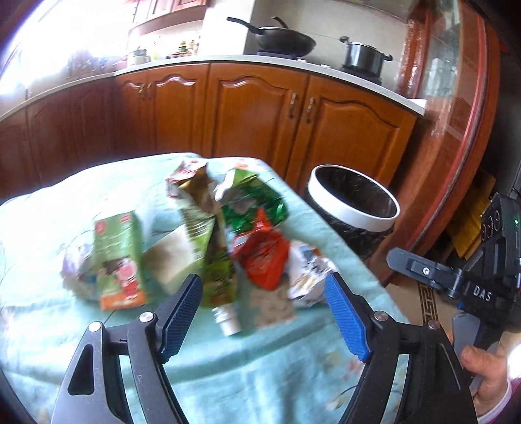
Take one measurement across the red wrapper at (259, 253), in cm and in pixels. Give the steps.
Real span ≈ 5.6 cm
Endpoints: (243, 267), (282, 235)
Span in the image = √((282 − 243)² + (267 − 235)²) = 50 px
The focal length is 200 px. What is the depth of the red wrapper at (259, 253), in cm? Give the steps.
Distance from the camera = focal length × real span / span in the image = 200 × 5.6 / 50 = 22.4 cm
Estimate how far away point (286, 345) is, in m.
0.17
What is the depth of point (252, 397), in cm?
13.0
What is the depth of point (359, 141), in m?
0.75
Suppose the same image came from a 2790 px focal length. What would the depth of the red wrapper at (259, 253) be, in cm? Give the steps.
Distance from the camera = focal length × real span / span in the image = 2790 × 5.6 / 50 = 312.5 cm
